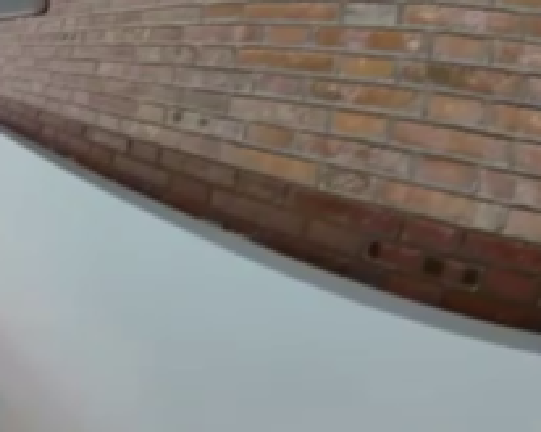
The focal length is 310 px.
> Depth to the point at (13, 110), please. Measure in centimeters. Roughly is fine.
111 centimetres
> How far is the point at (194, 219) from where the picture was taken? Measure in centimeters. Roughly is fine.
74 centimetres
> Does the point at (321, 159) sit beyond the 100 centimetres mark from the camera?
no
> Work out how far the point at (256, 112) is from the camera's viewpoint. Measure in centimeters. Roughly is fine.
71 centimetres
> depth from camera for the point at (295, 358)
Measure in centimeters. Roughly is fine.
61 centimetres
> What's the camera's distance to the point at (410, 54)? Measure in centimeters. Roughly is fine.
58 centimetres
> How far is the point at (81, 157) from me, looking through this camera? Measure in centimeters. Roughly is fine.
94 centimetres
